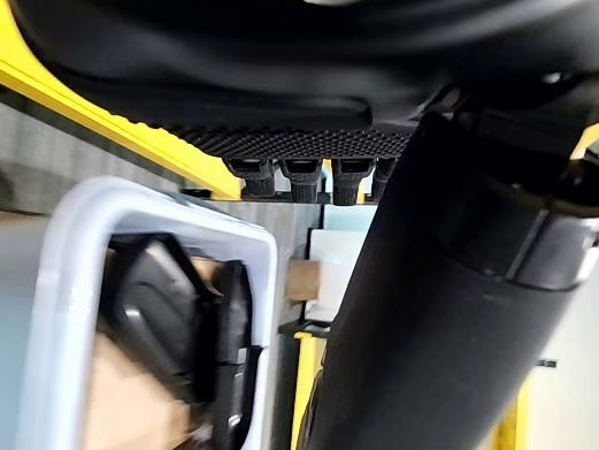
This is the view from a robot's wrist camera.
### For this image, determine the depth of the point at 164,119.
About 6.8 cm from the camera.

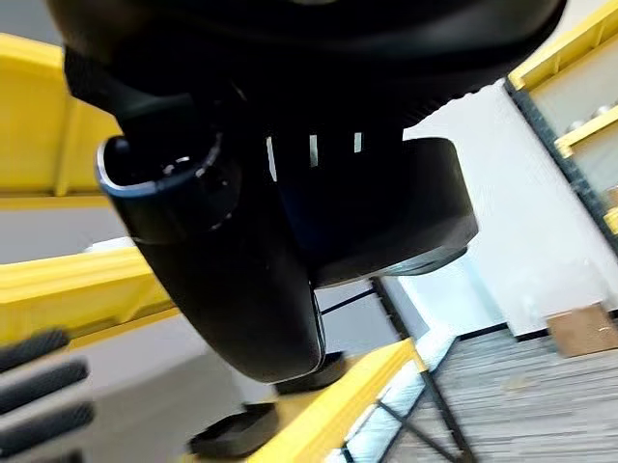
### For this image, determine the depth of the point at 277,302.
About 7.9 cm from the camera.

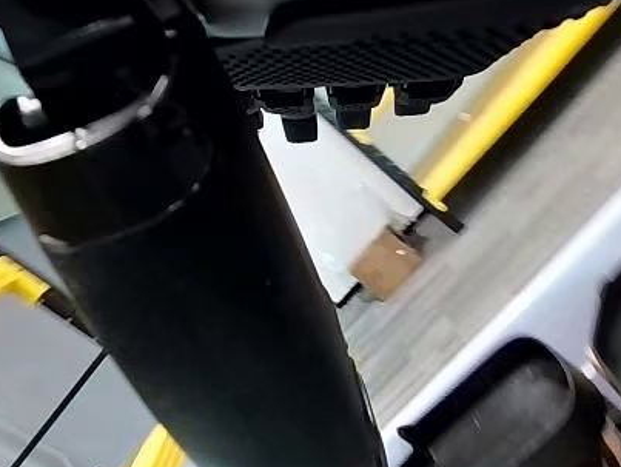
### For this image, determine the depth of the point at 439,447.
About 38.8 cm from the camera.

